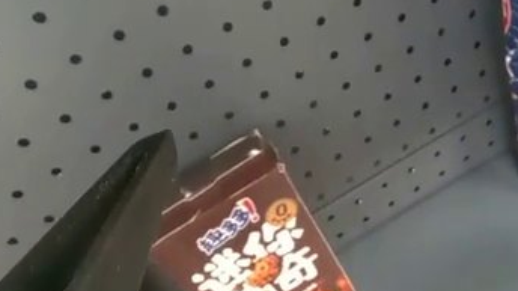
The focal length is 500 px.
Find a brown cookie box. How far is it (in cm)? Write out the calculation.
Location: (243, 251)
Opposite edges: (181, 287), (308, 210)
Size in pixels = sqrt((308 - 181)^2 + (287 - 210)^2) = 149 px
True size: about 9.0 cm
Depth = focal length * true size / size in pixels = 500 * 9.0 / 149 = 30.2 cm
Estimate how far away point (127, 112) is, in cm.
27.9
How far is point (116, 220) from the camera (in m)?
0.093
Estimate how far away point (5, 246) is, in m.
0.291
